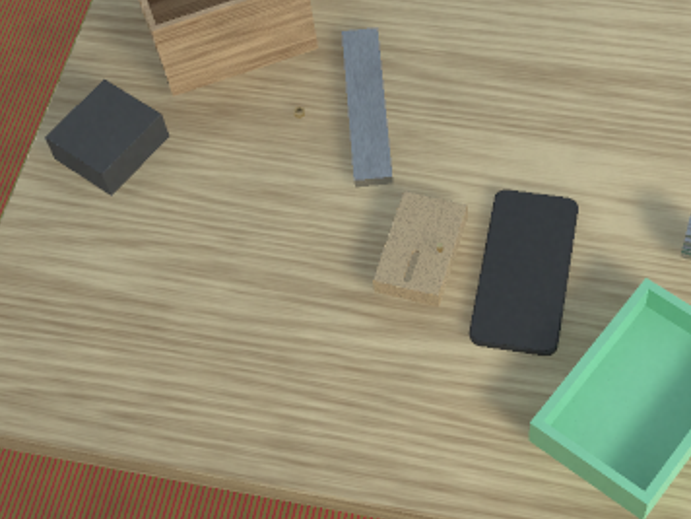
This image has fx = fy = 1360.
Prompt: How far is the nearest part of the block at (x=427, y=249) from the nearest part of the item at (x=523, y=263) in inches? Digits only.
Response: 0.8

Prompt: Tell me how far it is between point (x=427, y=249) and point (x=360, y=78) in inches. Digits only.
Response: 7.9

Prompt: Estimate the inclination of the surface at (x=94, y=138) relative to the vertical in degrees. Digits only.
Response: 90

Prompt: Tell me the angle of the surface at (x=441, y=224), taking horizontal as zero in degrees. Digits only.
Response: 0

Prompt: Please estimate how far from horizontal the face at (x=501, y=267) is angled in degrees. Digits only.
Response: 0

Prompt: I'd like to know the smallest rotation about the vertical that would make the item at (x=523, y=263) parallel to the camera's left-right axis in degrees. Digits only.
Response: 78

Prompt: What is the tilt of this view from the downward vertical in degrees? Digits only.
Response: 31

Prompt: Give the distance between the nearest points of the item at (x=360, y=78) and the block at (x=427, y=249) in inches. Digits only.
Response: 0.9

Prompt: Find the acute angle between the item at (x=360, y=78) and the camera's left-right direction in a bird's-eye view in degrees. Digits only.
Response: 86

